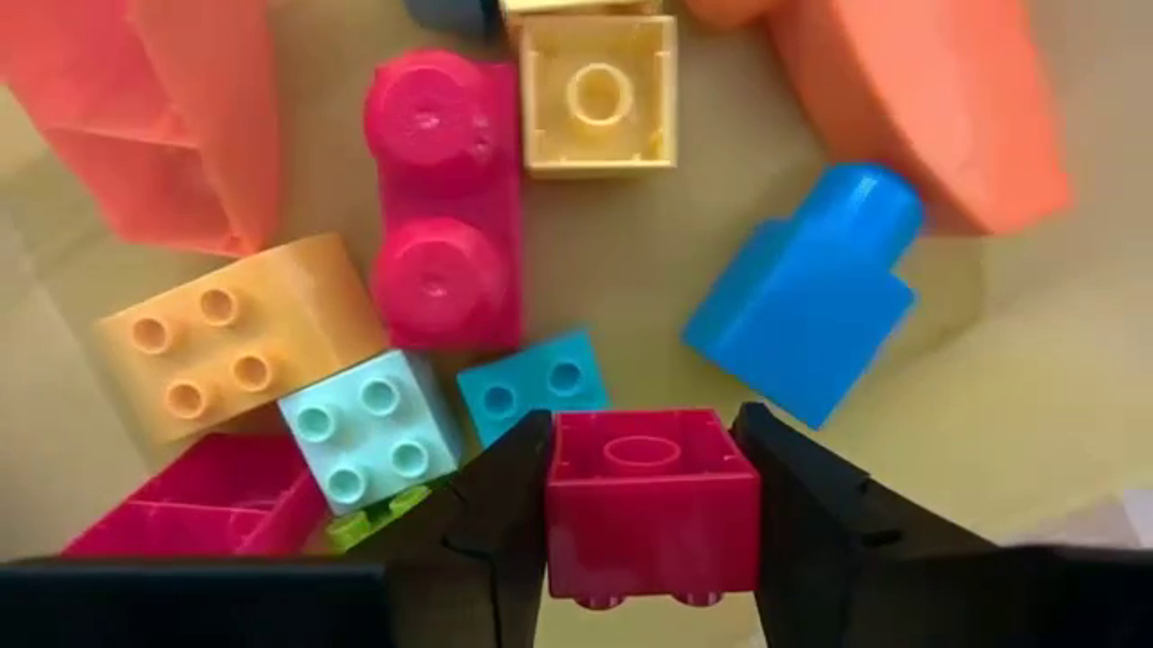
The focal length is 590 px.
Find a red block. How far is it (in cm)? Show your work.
Position in the image: (651, 501)
Endpoints: (544, 511), (760, 507)
Apparent size = √((760 − 544)² + (511 − 507)²) = 216 px
True size ≈ 2.9 cm
Depth = focal length × true size / apparent size = 590 × 2.9 / 216 = 7.9 cm
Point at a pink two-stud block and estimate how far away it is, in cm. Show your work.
Position in the image: (442, 198)
Endpoints: (440, 50), (447, 349)
Apparent size = √((447 − 440)² + (349 − 50)²) = 299 px
True size ≈ 5.8 cm
Depth = focal length × true size / apparent size = 590 × 5.8 / 299 = 11.4 cm
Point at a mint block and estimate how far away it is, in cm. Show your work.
Position in the image: (370, 425)
Endpoints: (347, 370), (401, 492)
Apparent size = √((401 − 347)² + (492 − 370)²) = 133 px
True size ≈ 3.1 cm
Depth = focal length × true size / apparent size = 590 × 3.1 / 133 = 13.8 cm
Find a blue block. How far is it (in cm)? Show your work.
Position in the image: (808, 292)
Endpoints: (747, 386), (898, 177)
Apparent size = √((898 − 747)² + (386 − 177)²) = 258 px
True size ≈ 5.6 cm
Depth = focal length × true size / apparent size = 590 × 5.6 / 258 = 12.8 cm
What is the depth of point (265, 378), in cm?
13.2
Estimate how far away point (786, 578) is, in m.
0.076
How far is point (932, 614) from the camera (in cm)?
4.9
